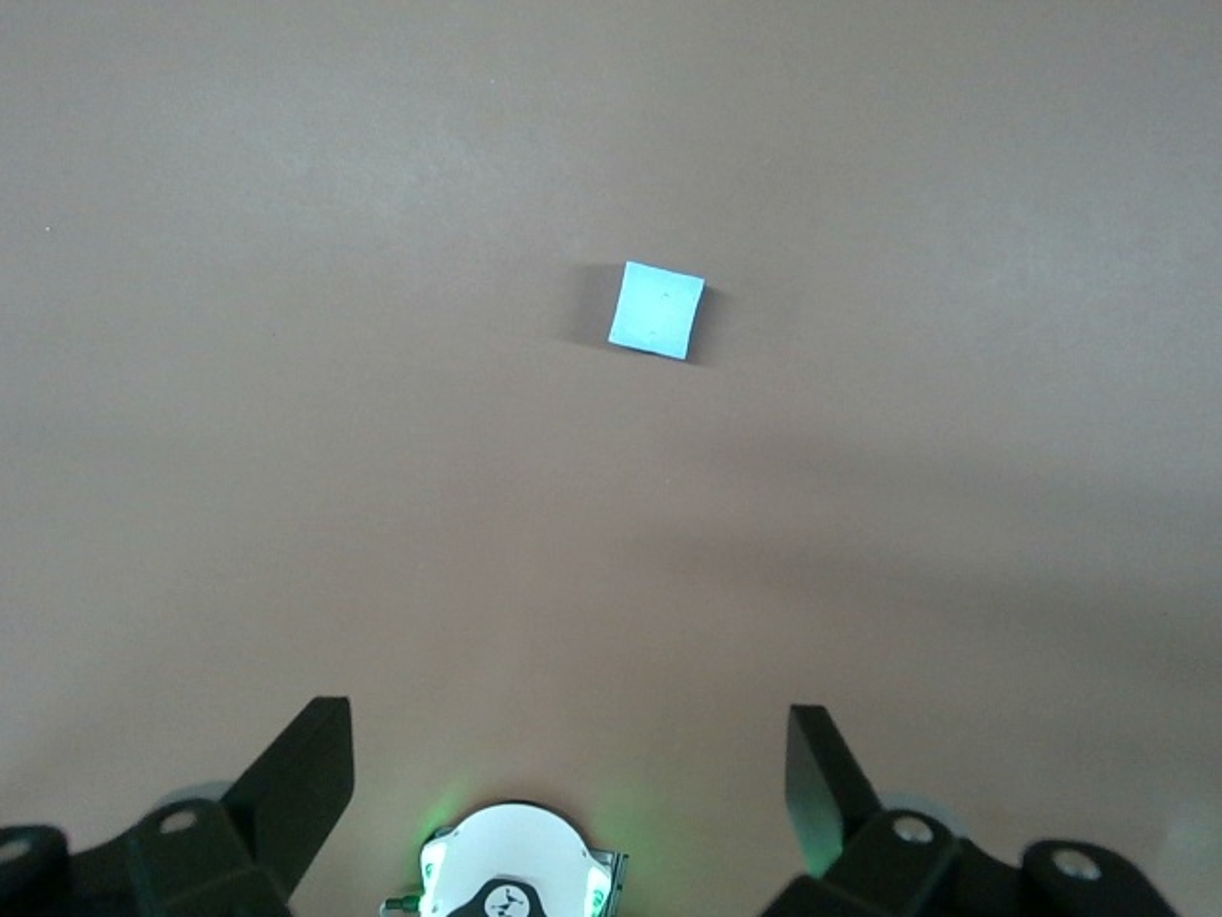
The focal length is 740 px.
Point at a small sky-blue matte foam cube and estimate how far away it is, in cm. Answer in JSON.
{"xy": [655, 314], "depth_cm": 55.8}
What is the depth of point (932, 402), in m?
0.628
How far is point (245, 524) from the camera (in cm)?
66.0
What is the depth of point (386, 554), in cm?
66.4
